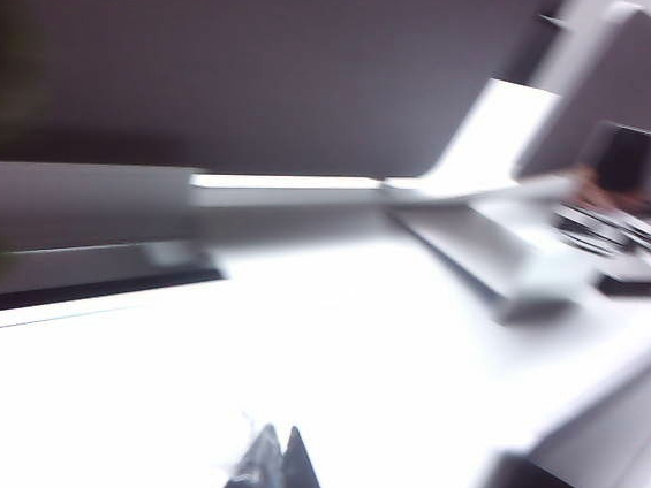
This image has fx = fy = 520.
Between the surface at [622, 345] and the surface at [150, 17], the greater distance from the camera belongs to the surface at [622, 345].
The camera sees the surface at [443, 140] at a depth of 740 millimeters.
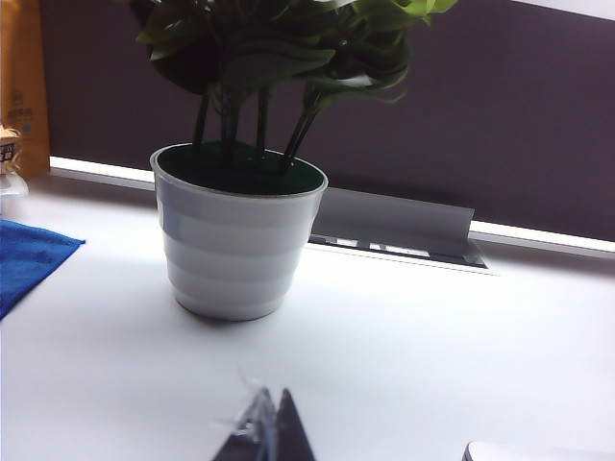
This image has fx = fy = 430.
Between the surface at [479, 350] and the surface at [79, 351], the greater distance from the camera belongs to the surface at [479, 350].
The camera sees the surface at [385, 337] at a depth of 425 millimeters.
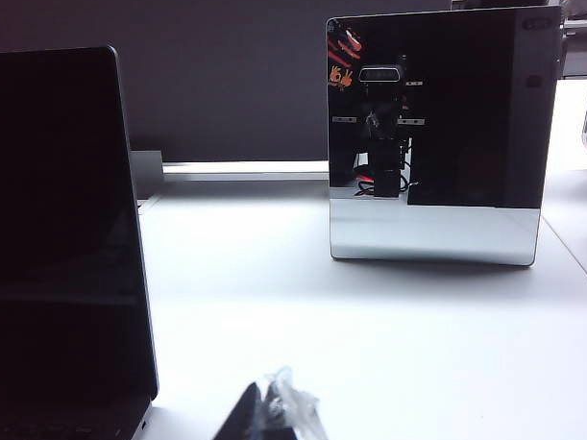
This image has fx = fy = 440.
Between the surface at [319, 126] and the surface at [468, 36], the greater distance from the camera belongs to the surface at [319, 126].
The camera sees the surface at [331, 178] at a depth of 434 millimeters.
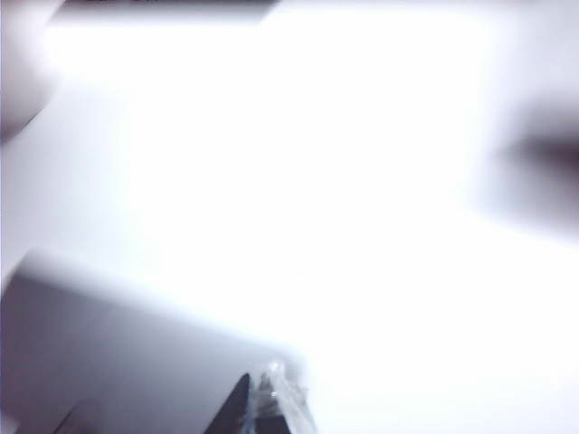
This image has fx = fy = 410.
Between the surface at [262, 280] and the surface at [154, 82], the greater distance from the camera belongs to the surface at [154, 82].
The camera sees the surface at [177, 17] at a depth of 542 millimeters.
